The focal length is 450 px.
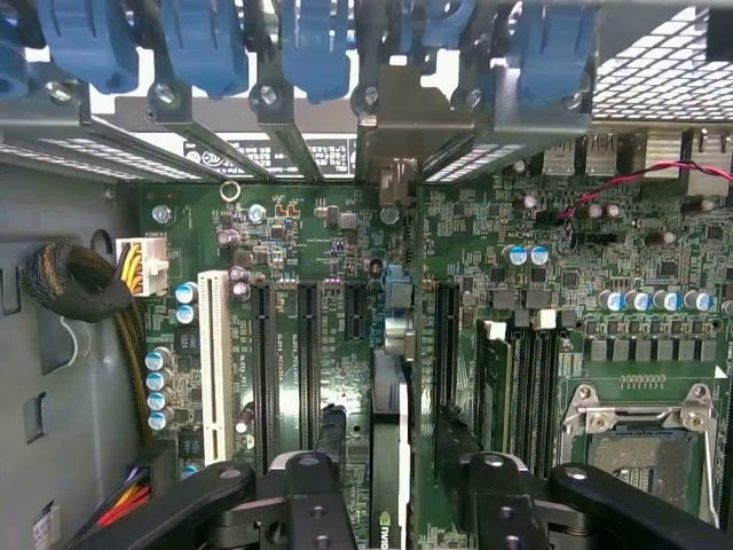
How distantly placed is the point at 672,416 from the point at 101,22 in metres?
0.257

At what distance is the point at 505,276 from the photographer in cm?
20.4

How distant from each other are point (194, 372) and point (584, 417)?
18.2 cm

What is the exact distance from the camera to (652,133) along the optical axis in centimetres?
17.1

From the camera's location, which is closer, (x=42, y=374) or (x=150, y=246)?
(x=42, y=374)

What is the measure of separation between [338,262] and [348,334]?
0.105 feet

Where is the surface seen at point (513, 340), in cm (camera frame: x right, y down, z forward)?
(6.6, 2.7, 20.1)

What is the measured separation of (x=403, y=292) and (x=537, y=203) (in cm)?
9.5

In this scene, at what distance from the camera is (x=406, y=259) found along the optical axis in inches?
7.94

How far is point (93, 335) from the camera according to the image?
0.174m

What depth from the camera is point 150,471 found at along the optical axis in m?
0.185

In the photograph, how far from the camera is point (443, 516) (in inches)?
8.46

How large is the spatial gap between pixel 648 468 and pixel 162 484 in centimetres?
22.4

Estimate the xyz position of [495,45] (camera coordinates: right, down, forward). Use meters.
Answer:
(0.026, -0.046, 0.088)

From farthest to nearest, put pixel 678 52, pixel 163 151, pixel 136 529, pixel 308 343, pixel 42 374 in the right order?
1. pixel 308 343
2. pixel 42 374
3. pixel 163 151
4. pixel 678 52
5. pixel 136 529

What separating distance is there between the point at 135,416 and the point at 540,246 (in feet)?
0.640

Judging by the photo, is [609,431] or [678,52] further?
[609,431]

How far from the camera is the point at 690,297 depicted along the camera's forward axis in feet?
0.670

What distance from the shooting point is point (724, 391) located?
0.699 ft

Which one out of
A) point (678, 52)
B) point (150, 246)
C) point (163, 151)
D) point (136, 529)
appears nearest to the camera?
point (136, 529)

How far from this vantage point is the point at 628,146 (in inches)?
7.16

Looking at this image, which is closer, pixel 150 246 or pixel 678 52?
pixel 678 52

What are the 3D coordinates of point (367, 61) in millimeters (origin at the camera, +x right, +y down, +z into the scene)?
(0, -43, 88)
